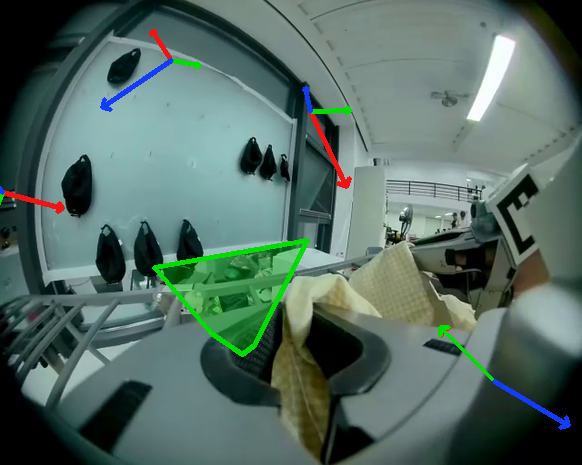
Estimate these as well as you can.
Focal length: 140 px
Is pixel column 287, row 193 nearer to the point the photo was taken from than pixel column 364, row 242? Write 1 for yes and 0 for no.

1

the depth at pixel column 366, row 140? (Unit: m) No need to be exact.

roughly 2.2 meters

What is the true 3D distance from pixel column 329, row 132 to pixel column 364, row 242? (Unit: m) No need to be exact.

roughly 1.7 meters

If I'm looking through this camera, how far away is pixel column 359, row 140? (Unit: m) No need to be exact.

roughly 1.9 meters

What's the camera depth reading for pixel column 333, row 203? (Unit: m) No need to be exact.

roughly 1.9 meters

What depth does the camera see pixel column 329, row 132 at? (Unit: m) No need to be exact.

roughly 1.8 meters

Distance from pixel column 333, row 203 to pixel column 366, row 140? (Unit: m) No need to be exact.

roughly 1.7 meters

